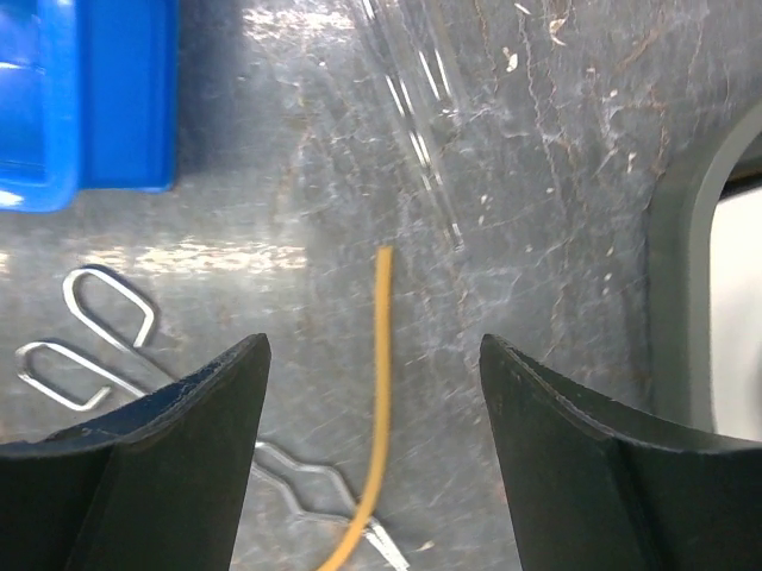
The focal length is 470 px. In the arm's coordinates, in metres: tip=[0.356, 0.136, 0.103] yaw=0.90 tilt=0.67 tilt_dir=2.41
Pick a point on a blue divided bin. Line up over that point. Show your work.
Blue divided bin: pixel (88, 66)
Where the gripper would land: (366, 292)
Offset right in the image ≈ -0.087 m
Offset up in the image ≈ 0.090 m
Image right, in the arm's axes = (cos(yaw), sin(yaw)) = (cos(0.90), sin(0.90)) = (0.622, 0.783)
Image up, in the arm's axes = (-sin(yaw), cos(yaw)) = (-0.783, 0.622)
Move = offset right × image right + offset up × image up = -0.087 × (0.622, 0.783) + 0.090 × (-0.783, 0.622) = (-0.125, -0.012) m
New position = tip + move = (0.356, 0.136) + (-0.125, -0.012) = (0.231, 0.124) m
Length of the move = √((-0.125)² + (-0.012)²) = 0.126 m
Lined up to begin with (within 0.02 m)? 0.126 ≥ 0.02, so no
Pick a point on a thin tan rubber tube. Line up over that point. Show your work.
Thin tan rubber tube: pixel (382, 419)
Where the gripper would land: (366, 292)
Offset right in the image ≈ 0.008 m
Offset up in the image ≈ -0.069 m
Image right, in the arm's axes = (cos(yaw), sin(yaw)) = (cos(0.90), sin(0.90)) = (0.622, 0.783)
Image up, in the arm's axes = (-sin(yaw), cos(yaw)) = (-0.783, 0.622)
Move = offset right × image right + offset up × image up = 0.008 × (0.622, 0.783) + (-0.069) × (-0.783, 0.622) = (0.059, -0.037) m
New position = tip + move = (0.356, 0.136) + (0.059, -0.037) = (0.415, 0.099) m
Length of the move = √(0.059² + (-0.037)²) = 0.070 m
Lined up to begin with (within 0.02 m)? 0.070 ≥ 0.02, so no
